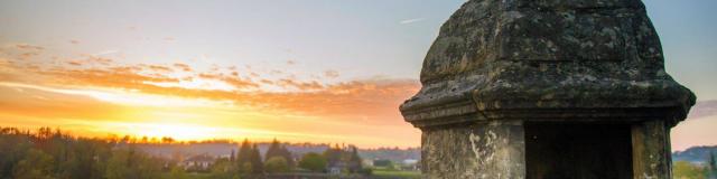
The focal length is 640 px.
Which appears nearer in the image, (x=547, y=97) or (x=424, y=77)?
(x=547, y=97)

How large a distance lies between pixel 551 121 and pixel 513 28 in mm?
438

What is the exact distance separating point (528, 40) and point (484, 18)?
1.02 feet

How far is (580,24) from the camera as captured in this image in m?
2.86

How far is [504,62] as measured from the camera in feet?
8.96

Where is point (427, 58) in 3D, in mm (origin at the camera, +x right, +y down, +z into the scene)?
(383, -171, 3543)

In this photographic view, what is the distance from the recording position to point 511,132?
2748 millimetres

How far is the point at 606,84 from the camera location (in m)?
2.63

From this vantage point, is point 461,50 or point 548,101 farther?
point 461,50

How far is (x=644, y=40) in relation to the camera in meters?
2.84

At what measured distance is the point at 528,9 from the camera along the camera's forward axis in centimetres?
289

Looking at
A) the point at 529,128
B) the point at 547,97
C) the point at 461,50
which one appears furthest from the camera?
the point at 529,128

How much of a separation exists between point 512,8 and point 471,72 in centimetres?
35

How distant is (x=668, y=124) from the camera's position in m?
2.85

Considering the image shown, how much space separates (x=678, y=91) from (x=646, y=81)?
0.41ft

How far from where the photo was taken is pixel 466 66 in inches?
119

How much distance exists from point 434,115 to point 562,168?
1.16 m

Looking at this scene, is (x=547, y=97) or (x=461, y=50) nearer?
(x=547, y=97)

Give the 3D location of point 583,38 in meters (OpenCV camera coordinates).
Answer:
(0.99, -0.22, 2.80)

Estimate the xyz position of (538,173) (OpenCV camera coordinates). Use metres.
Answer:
(1.10, 0.52, 3.89)

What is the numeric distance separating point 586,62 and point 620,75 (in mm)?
147

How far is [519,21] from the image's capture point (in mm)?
2824

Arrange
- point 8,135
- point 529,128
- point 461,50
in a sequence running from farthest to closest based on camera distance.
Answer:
point 8,135
point 529,128
point 461,50
